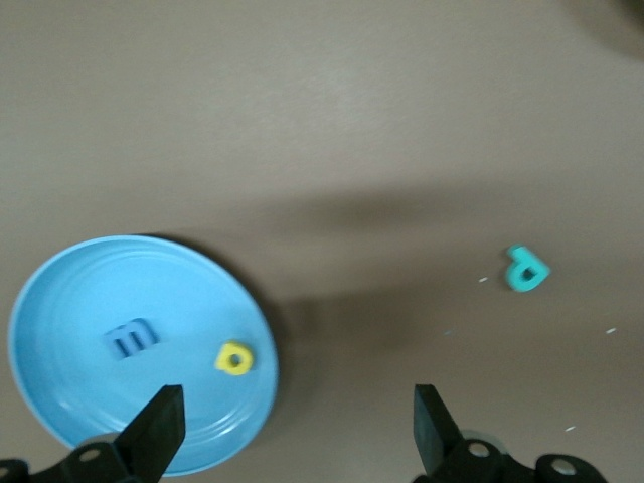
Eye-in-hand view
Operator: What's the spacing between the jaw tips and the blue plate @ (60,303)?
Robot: Around 0.227 metres, I'd say.
